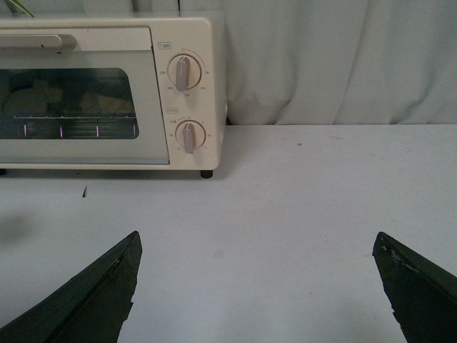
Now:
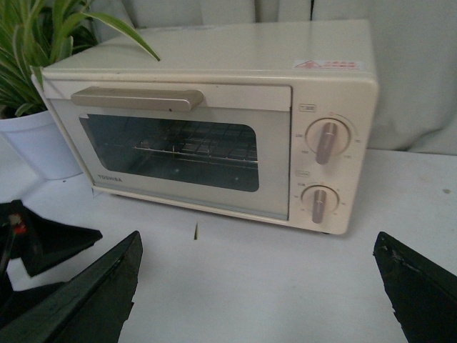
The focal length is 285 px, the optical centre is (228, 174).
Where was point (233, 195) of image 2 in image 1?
[117, 145]
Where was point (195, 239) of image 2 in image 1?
[83, 196]
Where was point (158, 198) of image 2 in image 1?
[43, 164]
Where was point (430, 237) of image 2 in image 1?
[287, 171]
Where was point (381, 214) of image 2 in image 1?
[251, 161]
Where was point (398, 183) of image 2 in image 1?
[265, 143]
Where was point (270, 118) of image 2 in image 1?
[137, 59]
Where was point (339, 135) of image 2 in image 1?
[192, 68]
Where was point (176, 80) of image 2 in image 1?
[48, 24]
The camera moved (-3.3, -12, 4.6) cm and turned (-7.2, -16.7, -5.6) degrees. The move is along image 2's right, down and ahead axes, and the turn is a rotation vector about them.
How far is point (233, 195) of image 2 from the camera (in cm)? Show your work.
Same point in image 1: (117, 145)
Lens distortion: small
Without the rotation = (117, 145) rotated by (7.2, 16.7, 5.6) degrees = (209, 105)
Parallax in y = 105 − 195 = -90 px
Pixels from centre = 105 − 174 = -69 px
Depth = (focal length × move down − pixels from centre × move ahead) ÷ parallax = (285 × (-12) − (-69) × 4.6) ÷ (-90) = (-3420 − (-317.4)) ÷ (-90) = -3102.6 ÷ (-90) = 34.5 cm
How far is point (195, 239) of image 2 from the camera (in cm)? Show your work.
Same point in image 1: (83, 196)
Lens distortion: small
Without the rotation = (83, 196) rotated by (7.2, 16.7, 5.6) degrees = (177, 150)
Parallax in y = 150 − 239 = -89 px
Pixels from centre = 150 − 174 = -24 px
Depth = (focal length × move down − pixels from centre × move ahead) ÷ parallax = (285 × (-12) − (-24) × 4.6) ÷ (-89) = (-3420 − (-110.4)) ÷ (-89) = -3309.6 ÷ (-89) = 37.2 cm
